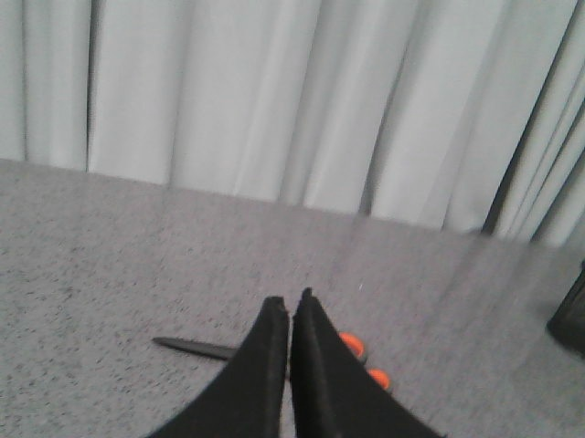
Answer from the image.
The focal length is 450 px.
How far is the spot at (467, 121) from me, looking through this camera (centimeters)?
65.7 centimeters
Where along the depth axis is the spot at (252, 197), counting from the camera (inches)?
25.6 inches
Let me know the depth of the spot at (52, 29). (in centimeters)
51.3 centimeters
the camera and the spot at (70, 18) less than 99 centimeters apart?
yep
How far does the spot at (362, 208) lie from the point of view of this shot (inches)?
28.3 inches
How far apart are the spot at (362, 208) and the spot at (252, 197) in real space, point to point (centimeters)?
18.3 centimeters
